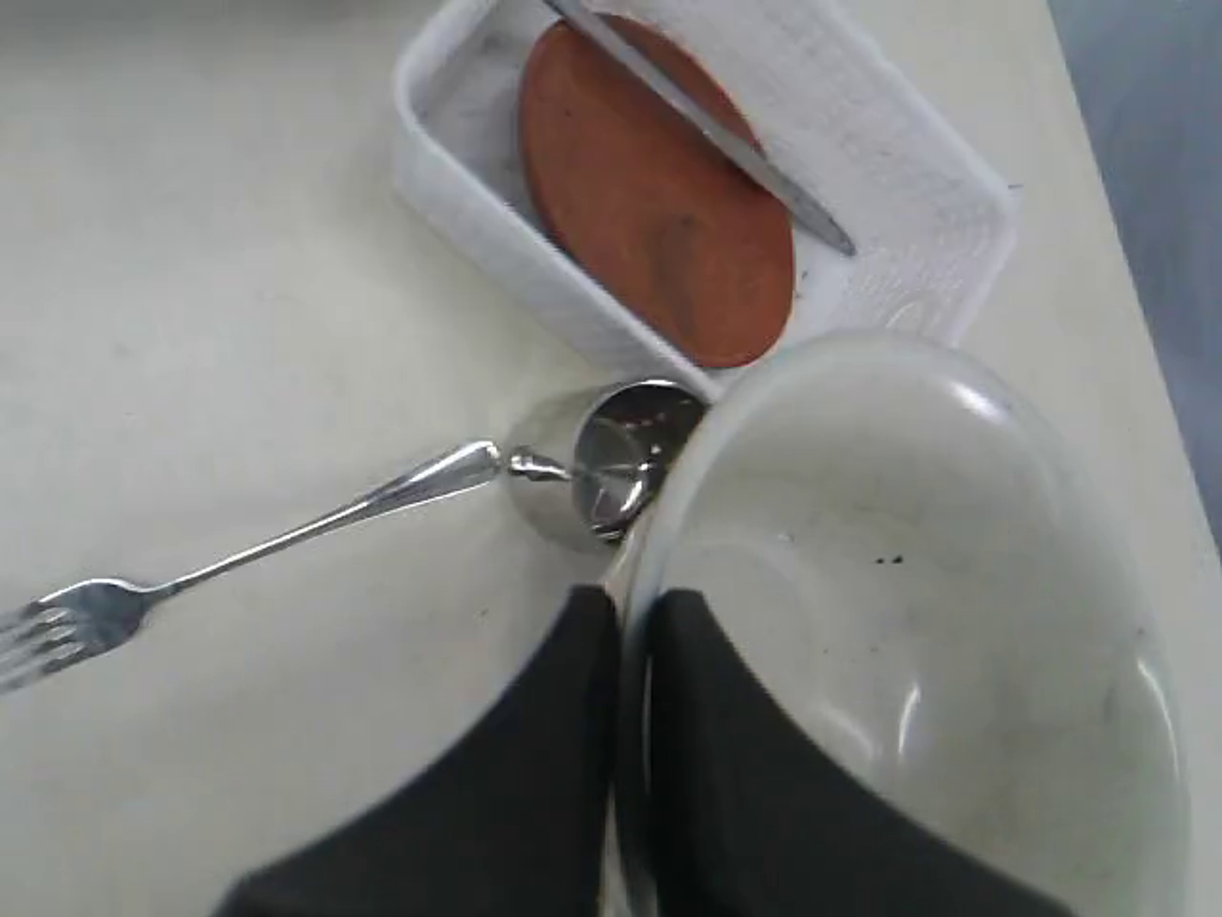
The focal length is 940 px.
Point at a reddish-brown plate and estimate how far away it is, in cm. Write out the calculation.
Location: (634, 191)
Opposite edges: (520, 96), (784, 325)
Size in pixels = √((784 − 520)² + (325 − 96)²) = 349 px
Physical size ≈ 14.1 cm
Depth = focal length × physical size ÷ size in pixels = 940 × 14.1 ÷ 349 = 38.0 cm
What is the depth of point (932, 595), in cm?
18.5
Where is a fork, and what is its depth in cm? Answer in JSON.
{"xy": [86, 619], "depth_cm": 32.7}
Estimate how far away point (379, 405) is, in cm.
36.8
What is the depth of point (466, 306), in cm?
38.3
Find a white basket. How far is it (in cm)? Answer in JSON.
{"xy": [837, 119], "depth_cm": 38.9}
